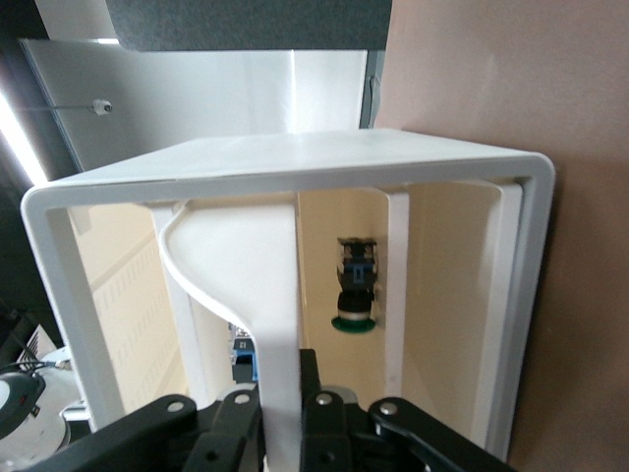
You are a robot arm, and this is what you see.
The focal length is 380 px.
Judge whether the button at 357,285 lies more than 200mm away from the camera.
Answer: yes
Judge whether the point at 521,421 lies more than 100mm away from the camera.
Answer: yes
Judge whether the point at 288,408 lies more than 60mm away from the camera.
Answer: yes
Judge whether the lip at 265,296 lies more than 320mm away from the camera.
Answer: no
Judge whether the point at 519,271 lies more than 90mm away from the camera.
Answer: yes
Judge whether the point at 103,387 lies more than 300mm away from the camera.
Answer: no
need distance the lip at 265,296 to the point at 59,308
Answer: That's roughly 160mm.
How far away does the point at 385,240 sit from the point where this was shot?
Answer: About 241mm.
